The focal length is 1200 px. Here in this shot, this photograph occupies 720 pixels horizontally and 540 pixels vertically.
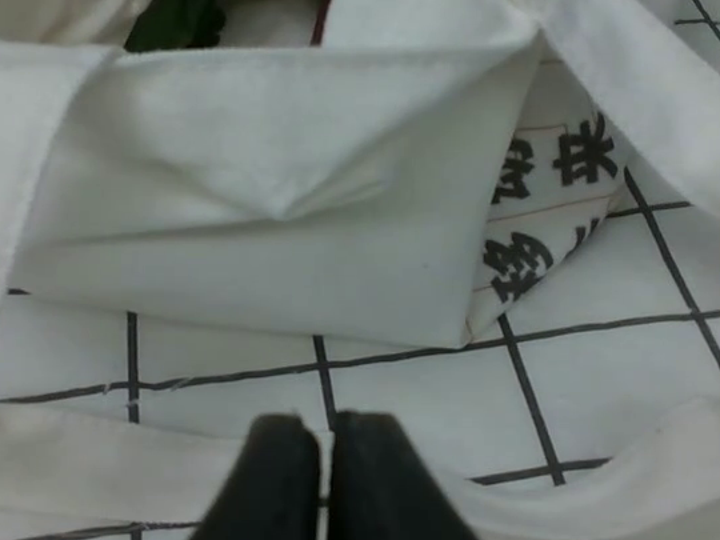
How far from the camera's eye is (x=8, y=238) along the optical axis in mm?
206

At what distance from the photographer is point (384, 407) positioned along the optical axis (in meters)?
0.291

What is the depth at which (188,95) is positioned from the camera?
22.1 cm

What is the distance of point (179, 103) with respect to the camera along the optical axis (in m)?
0.221

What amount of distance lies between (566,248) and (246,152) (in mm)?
117

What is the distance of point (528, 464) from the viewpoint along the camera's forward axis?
0.915 feet

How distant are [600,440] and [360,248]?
0.234 ft

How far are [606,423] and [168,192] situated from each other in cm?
11.8

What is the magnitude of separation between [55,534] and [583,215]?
15.3 cm

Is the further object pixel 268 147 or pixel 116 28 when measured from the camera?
pixel 116 28

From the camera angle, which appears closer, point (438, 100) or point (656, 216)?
point (438, 100)

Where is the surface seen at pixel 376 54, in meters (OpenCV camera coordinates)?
(0.003, -0.041, 0.225)

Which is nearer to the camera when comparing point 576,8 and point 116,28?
point 576,8

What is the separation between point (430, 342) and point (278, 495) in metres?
0.205

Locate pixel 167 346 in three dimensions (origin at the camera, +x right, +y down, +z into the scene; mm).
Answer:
(-49, 19, 304)

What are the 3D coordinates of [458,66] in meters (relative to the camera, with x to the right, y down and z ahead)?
(0.019, -0.040, 0.233)

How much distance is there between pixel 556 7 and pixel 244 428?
0.120m

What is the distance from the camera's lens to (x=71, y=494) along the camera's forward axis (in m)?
0.273

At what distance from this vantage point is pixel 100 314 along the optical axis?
0.312m

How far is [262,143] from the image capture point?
0.229 m

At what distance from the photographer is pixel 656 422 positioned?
11.11 inches
